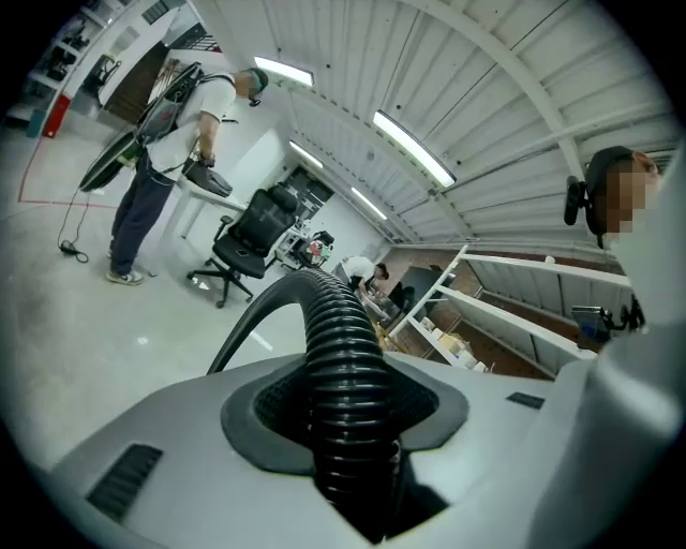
Measured from the camera, the spot at pixel 455,330 is 1.67 meters away.
In camera coordinates, the spot at pixel 288,134 has a depth of 3.74 meters.
The scene depth at the spot at pixel 466,325 is 1.58 meters.
The actual distance between the spot at pixel 424,258 and the spot at pixel 455,330 is close to 2.18 meters.
The spot at pixel 227,324 appears at a camera distance of 1.15 meters.
In camera coordinates, the spot at pixel 341,141 has a depth of 3.00 meters.
